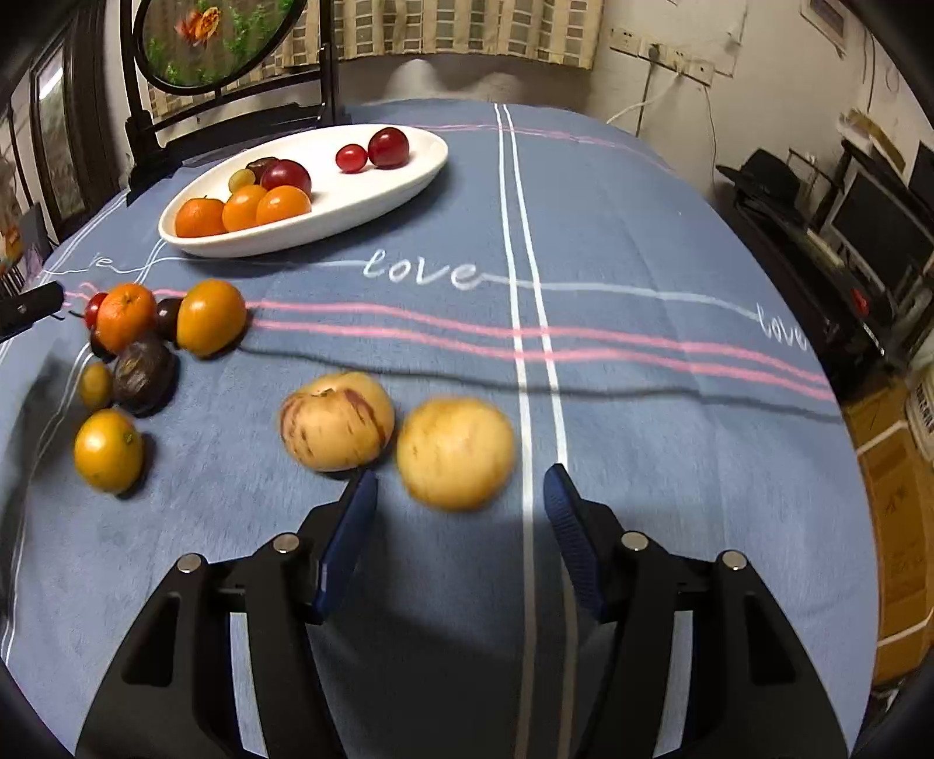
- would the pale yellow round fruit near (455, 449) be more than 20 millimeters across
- yes
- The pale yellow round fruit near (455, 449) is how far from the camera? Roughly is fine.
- Its depth is about 100 millimeters.
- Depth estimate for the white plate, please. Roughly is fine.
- Its depth is about 253 millimeters.
